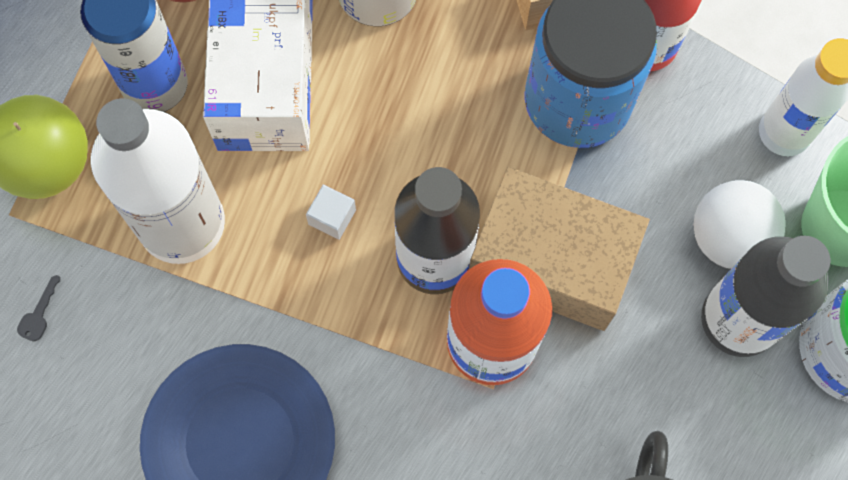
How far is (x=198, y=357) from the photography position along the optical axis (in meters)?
0.917

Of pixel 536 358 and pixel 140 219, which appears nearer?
pixel 140 219

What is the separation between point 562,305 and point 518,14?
0.832 feet

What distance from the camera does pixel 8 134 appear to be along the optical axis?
0.904 meters

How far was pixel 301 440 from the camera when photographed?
0.908m

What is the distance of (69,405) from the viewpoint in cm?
92.2

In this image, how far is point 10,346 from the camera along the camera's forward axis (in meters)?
0.934

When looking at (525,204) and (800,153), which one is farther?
(800,153)

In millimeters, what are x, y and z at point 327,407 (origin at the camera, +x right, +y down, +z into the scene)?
(-70, 122, 907)

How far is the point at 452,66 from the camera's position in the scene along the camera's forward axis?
100.0 cm

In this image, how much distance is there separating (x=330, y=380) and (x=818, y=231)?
14.89 inches

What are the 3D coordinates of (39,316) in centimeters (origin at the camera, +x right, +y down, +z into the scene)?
(-29.0, 5.8, 93.7)

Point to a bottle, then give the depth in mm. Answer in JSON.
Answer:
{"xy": [435, 230], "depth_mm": 822}

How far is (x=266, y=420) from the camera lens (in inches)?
36.04

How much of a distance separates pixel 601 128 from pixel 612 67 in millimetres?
84

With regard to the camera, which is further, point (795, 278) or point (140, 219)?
point (140, 219)

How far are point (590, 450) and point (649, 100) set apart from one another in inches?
11.21

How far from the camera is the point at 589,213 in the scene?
0.905 meters
